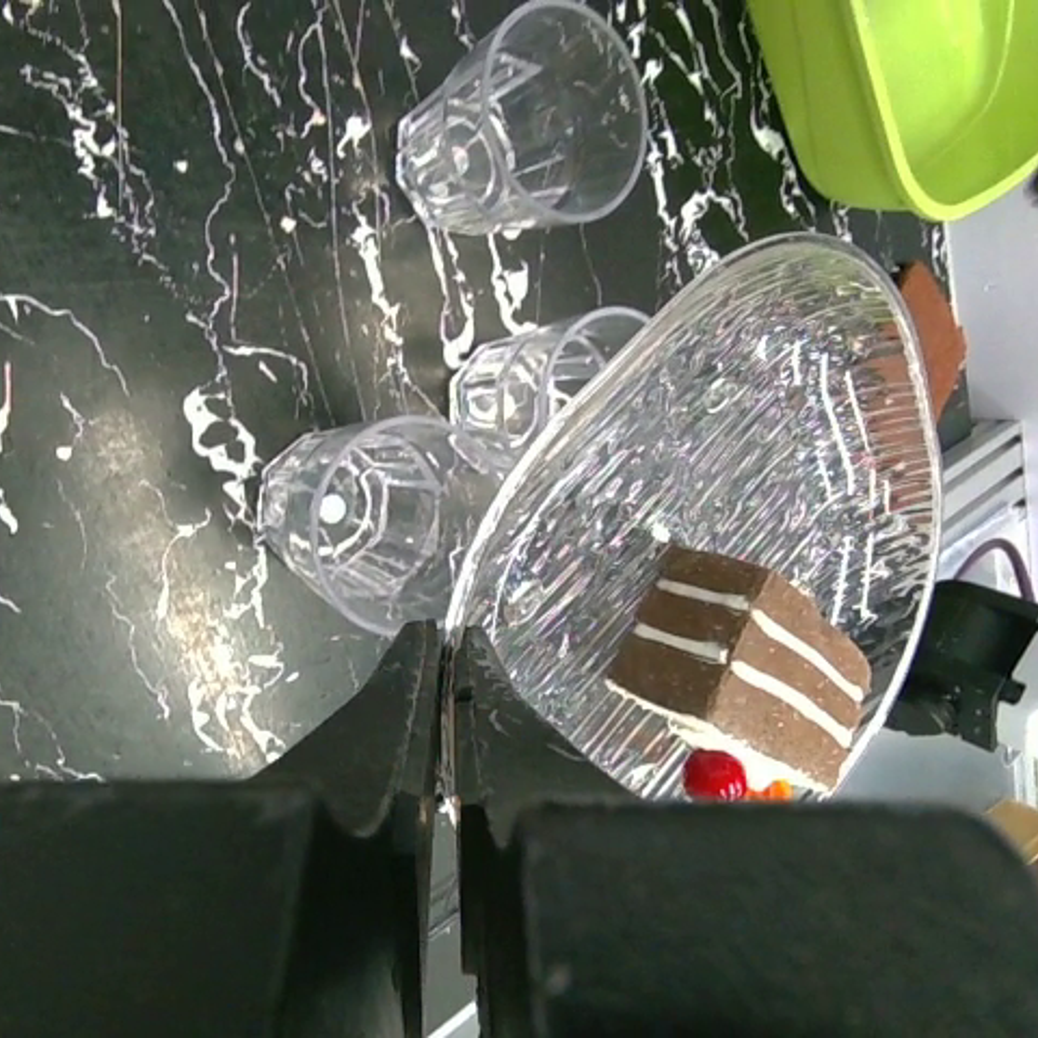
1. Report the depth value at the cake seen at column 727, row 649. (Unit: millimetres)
Close to 161 millimetres.
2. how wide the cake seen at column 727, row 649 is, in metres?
Approximately 0.038 metres.
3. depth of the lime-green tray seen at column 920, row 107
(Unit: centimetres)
It's about 58.5 centimetres away.
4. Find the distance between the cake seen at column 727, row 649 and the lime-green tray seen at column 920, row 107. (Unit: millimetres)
I get 597 millimetres.
